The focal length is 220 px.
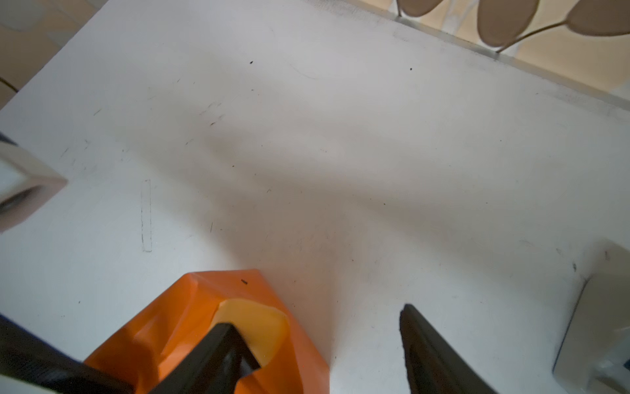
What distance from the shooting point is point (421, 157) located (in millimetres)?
280

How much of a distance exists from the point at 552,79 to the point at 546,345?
31.6cm

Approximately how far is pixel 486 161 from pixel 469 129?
4.4cm

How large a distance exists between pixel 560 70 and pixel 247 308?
18.56 inches

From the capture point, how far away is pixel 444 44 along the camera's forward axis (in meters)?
0.325

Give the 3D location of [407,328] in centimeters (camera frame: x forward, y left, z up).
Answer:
(8.5, -3.3, -5.0)

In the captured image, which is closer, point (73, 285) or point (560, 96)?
point (73, 285)

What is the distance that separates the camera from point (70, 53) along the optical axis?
35.9 centimetres

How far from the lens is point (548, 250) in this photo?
242mm

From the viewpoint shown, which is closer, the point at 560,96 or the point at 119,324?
the point at 119,324

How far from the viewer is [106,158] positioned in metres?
0.304

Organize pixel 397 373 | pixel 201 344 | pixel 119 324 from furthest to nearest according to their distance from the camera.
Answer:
pixel 119 324 > pixel 397 373 > pixel 201 344

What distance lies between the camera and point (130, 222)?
278 mm

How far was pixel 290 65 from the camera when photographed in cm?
33.0

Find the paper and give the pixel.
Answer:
[191,327]

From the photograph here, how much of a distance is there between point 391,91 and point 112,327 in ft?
1.430

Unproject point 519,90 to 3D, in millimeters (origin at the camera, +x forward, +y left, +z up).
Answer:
(298, -267, 129)

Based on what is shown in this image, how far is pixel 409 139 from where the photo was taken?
28.7 centimetres
